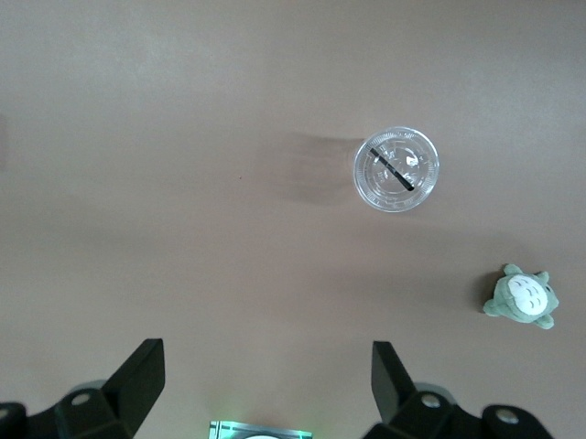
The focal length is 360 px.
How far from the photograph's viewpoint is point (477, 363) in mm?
639

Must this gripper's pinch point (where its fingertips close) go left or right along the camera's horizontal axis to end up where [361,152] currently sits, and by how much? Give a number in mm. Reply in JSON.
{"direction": "right", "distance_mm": 87}

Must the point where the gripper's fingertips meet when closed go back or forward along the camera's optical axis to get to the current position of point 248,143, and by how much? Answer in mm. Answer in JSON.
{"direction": "forward", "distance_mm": 370}

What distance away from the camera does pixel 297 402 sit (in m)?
0.66

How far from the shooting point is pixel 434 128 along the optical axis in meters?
0.53

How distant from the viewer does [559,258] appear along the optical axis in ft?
1.92

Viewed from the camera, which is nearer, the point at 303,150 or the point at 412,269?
the point at 303,150

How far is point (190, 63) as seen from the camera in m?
0.50

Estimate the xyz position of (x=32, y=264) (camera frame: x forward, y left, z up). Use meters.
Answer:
(0.584, 0.437, -0.073)

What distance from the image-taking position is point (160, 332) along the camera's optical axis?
619 millimetres

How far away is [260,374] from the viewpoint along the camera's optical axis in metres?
0.64

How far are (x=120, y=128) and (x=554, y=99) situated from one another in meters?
0.65

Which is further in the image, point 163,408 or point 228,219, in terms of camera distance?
point 163,408

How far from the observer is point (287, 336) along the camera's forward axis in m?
0.62

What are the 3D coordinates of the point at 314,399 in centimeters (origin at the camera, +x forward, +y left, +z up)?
(65.8, -3.6, -33.3)

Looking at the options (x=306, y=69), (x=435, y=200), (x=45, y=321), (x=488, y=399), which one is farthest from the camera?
(x=488, y=399)

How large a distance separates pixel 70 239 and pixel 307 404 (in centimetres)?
50.9

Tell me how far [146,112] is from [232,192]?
0.562 ft

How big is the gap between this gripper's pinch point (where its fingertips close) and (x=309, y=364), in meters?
0.52

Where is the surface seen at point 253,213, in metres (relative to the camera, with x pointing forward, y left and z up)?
(0.563, 0.067, 0.012)

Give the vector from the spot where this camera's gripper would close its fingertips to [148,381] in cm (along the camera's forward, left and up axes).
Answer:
(-2.8, 4.6, -0.2)

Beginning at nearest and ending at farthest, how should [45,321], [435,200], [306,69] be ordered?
[306,69], [435,200], [45,321]

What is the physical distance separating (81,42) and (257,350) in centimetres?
55.5

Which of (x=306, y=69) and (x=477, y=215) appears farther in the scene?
(x=477, y=215)

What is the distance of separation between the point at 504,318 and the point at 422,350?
0.497ft

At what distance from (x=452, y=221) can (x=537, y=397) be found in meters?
0.40

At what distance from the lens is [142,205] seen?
55.9 cm
